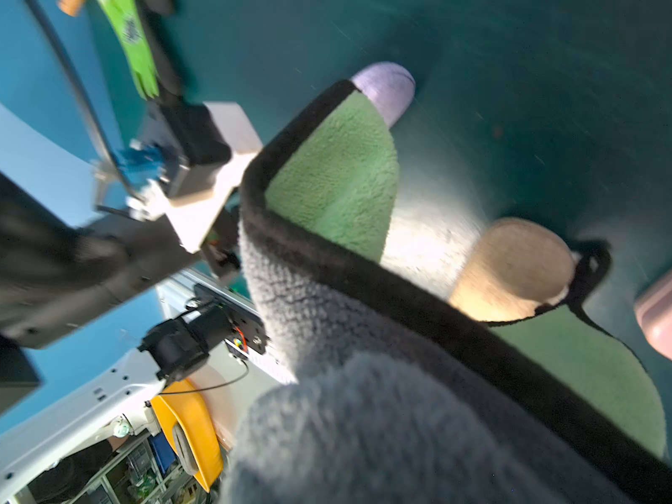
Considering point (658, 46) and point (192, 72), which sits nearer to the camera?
point (658, 46)

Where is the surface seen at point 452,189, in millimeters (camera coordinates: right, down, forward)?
(98, -50, 242)

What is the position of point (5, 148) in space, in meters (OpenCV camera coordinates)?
(-0.566, -0.165, 0.461)

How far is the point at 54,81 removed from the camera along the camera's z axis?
47.8cm

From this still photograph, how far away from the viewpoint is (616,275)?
0.204 m

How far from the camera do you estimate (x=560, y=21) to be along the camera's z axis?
17.6 cm

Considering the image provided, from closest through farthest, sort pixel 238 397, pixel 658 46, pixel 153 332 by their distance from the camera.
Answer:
pixel 658 46
pixel 153 332
pixel 238 397

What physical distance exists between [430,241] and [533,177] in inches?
3.55

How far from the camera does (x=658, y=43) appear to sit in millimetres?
159

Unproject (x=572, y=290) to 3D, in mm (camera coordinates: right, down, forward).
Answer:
(176, 26, 217)

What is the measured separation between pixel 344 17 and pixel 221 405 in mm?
799

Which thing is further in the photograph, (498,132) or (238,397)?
(238,397)

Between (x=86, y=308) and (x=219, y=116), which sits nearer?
(x=219, y=116)

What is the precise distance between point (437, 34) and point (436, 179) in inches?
3.95

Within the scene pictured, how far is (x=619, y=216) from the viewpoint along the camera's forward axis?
0.193 m

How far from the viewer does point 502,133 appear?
0.211m

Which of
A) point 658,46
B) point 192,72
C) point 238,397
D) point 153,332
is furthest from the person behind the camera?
point 238,397

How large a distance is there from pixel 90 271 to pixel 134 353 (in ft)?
1.033

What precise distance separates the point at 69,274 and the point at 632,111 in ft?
1.121

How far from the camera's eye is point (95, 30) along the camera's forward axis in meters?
0.481

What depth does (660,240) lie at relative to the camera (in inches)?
7.35

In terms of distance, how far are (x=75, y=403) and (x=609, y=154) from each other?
1.920 ft

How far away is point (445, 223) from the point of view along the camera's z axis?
0.836 ft
